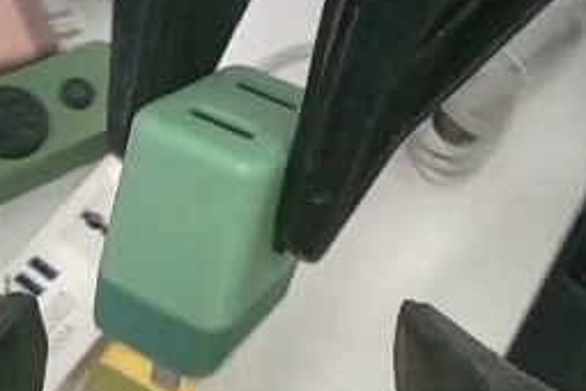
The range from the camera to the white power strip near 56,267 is 38 centimetres.
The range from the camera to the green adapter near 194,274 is 15 centimetres.
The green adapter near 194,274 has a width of 3 centimetres.
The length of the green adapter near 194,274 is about 6 centimetres.
